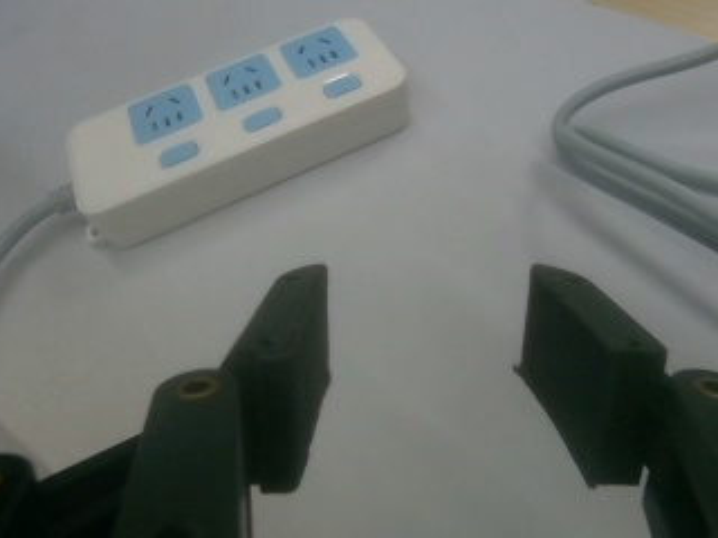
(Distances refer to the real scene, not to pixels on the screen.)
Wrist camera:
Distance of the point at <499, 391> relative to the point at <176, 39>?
31.0 centimetres
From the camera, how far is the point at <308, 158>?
24.6 centimetres
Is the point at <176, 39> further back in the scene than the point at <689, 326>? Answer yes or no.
yes
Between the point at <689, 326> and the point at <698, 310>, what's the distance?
0.8 centimetres
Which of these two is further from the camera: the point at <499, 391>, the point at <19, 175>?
the point at <19, 175>
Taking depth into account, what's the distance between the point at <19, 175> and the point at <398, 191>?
21.8 centimetres
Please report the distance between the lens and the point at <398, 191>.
23.8 centimetres
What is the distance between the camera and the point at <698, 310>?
18.4 centimetres
